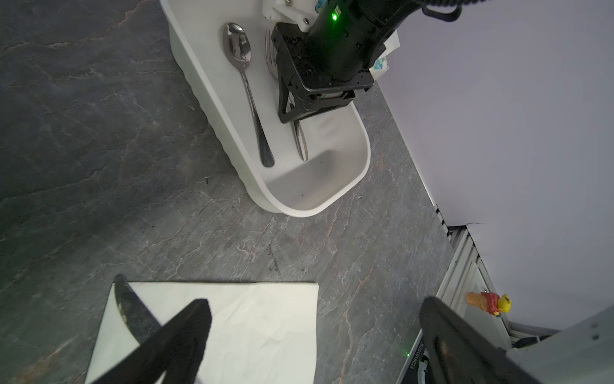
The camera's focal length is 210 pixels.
<question>How do point [415, 324] and point [107, 351] compare, which is closer to the camera?</question>
<answer>Point [107, 351].</answer>
<question>Of the two, the white tub at [331, 196] and point [320, 51], which is closest to the camera?</question>
<answer>Point [320, 51].</answer>
<question>Q: distance between point [463, 97] and the white tub at [331, 196]?</question>
<answer>35.9 cm.</answer>
<question>Along the viewing direction, how far away is point [468, 20]?</question>
<answer>35.8 cm.</answer>
